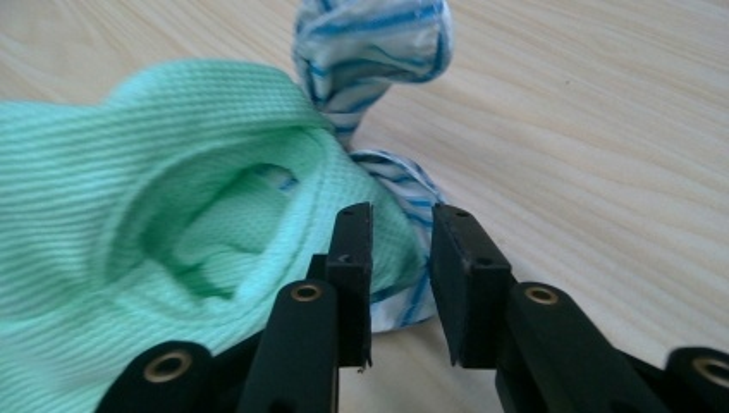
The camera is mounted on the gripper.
Prompt: Which is at less depth: the point at column 301, row 314 or the point at column 509, row 135?
Response: The point at column 301, row 314.

Prompt: What's the z-distance of the point at column 545, row 76 from the camera?
Response: 17.4 cm.

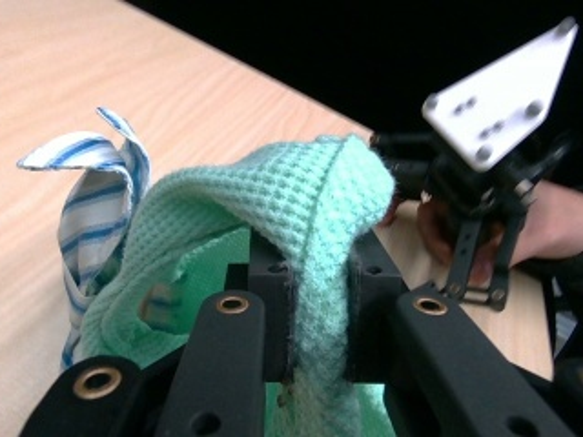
Prompt: Which is at less depth: the green waffle cloth at column 314, row 195 or the point at column 10, row 113?
Response: The green waffle cloth at column 314, row 195.

Prompt: What's the z-distance of the point at column 115, row 64 from the camera?
Response: 36.0 cm.

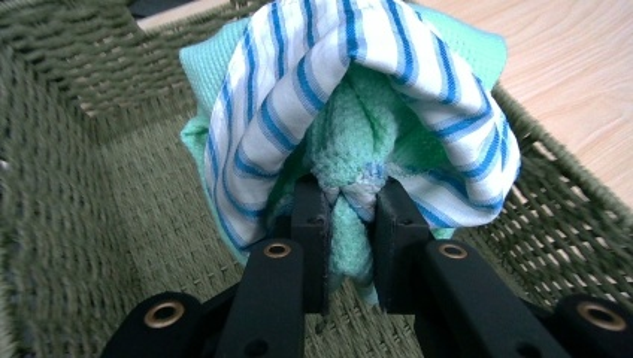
Prompt: Which is at less depth: the point at column 193, row 109 or the mint towel at column 351, row 157?
Response: The mint towel at column 351, row 157.

Prompt: What's the z-distance of the point at column 73, row 38 from the camera?
Response: 25.5 cm.

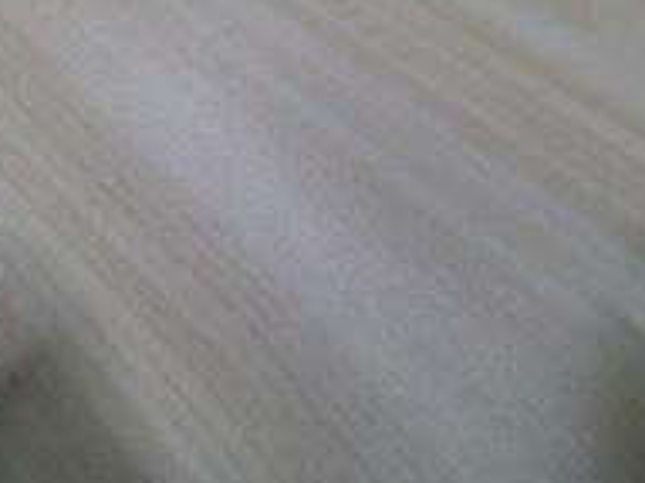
Prompt: What's the z-distance of the pale wood-grain table at column 305, row 59 from the camera?
Response: 12.3 cm.

